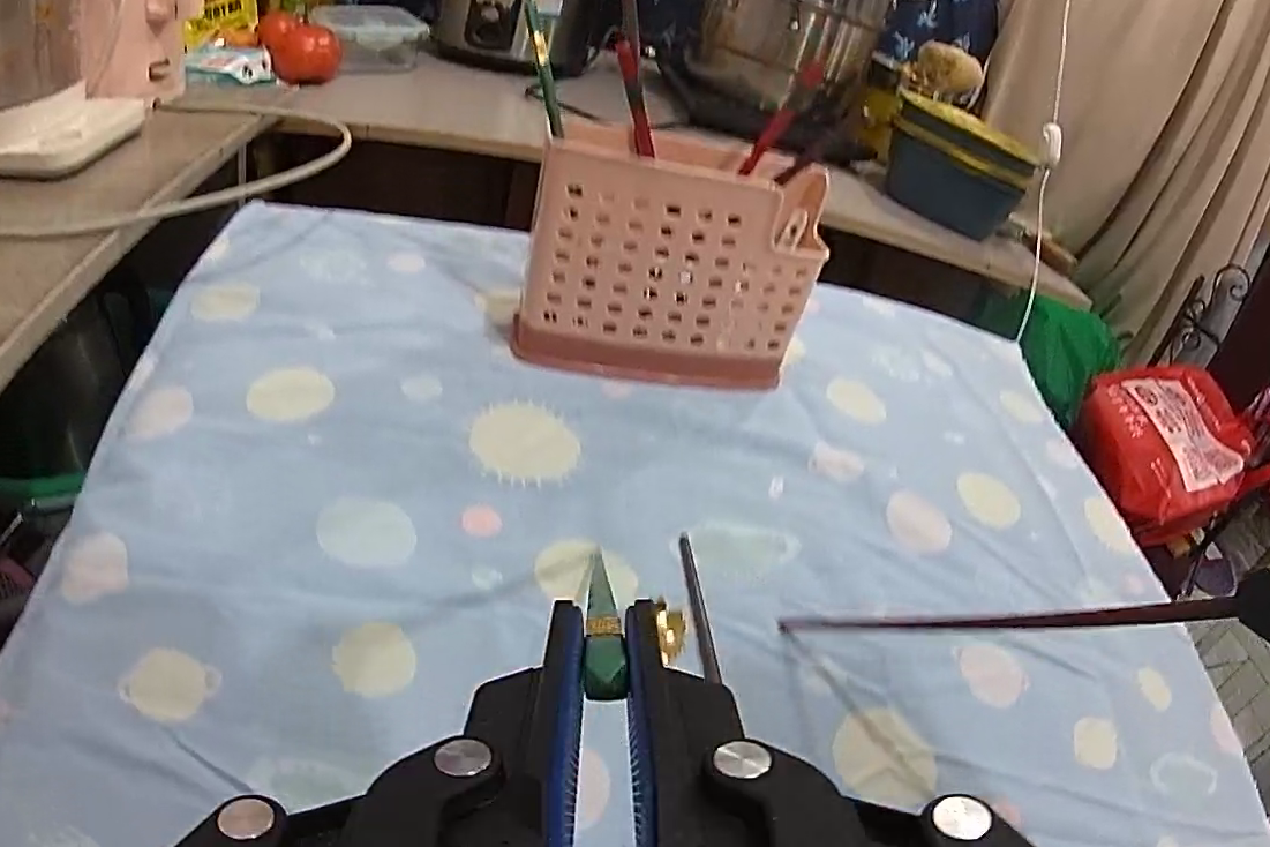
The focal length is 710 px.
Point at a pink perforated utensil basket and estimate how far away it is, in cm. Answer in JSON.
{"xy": [675, 267], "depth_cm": 41.2}
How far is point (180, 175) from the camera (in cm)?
43.6
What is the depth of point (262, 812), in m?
0.062
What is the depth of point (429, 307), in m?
0.472
